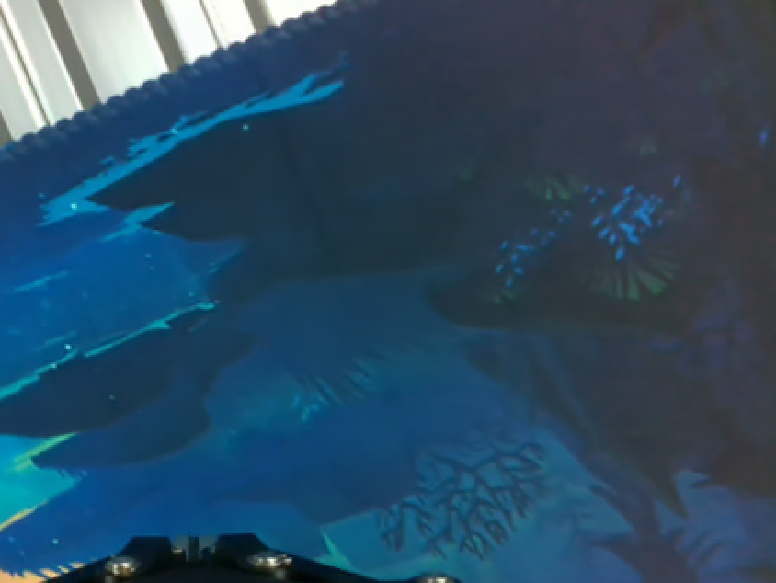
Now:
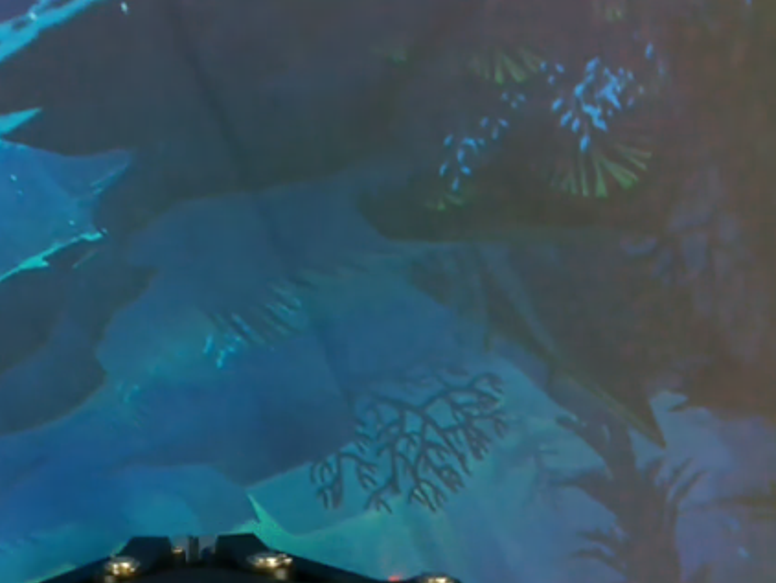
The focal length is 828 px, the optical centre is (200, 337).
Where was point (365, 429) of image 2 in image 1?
[424, 484]
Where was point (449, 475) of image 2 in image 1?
[496, 529]
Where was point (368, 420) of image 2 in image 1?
[428, 476]
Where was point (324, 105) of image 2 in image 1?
[403, 212]
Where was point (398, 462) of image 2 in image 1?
[452, 515]
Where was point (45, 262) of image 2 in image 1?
[167, 325]
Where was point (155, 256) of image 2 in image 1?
[257, 326]
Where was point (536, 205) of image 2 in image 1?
[578, 303]
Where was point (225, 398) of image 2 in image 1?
[307, 447]
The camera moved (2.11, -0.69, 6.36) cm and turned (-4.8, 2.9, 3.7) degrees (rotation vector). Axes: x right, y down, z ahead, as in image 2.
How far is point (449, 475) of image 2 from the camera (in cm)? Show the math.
Same point in image 1: (496, 529)
Lens distortion: small
Corrected for the turn = (496, 529) rotated by (4.8, -2.9, -3.7) degrees = (455, 437)
Shift in y = 437 - 475 = -38 px
Pixels from centre = 437 - 337 = 100 px
Depth = (focal length · move down - pixels from centre · move ahead) / shift = (828 · (-0.69) - 100 · 6.36) / (-38) = (-571.32 - 636) / (-38) = -1207.32 / (-38) = 31.8 cm
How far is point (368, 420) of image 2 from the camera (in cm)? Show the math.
Same point in image 1: (428, 476)
Lens distortion: small
Corrected for the turn = (428, 476) rotated by (4.8, -2.9, -3.7) degrees = (388, 391)
Shift in y = 391 - 420 = -29 px
Pixels from centre = 391 - 337 = 54 px
Depth = (focal length · move down - pixels from centre · move ahead) / shift = (828 · (-0.69) - 54 · 6.36) / (-29) = (-571.32 - 343.44) / (-29) = -914.76 / (-29) = 31.5 cm
